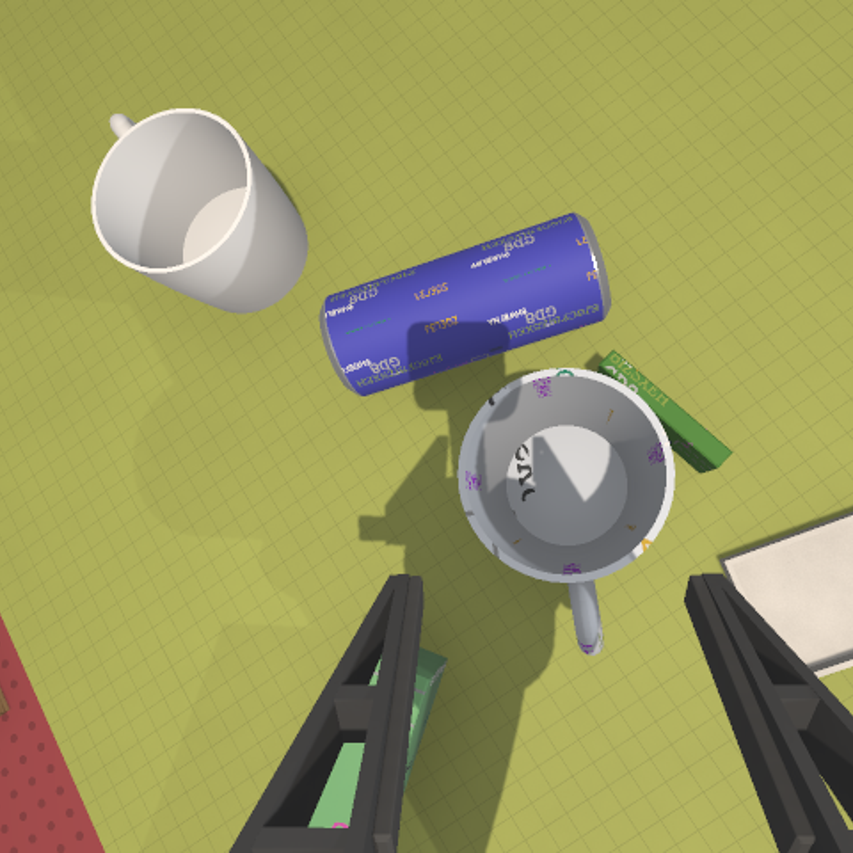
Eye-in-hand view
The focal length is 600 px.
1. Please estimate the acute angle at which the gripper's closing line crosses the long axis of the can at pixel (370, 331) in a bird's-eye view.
15 degrees.
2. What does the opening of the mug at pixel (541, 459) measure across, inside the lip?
7.1 cm.
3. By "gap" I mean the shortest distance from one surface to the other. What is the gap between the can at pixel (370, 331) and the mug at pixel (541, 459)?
3.5 cm.
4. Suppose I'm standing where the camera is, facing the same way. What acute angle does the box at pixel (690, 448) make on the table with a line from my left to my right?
45 degrees.
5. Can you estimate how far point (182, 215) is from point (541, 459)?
24.7 cm.
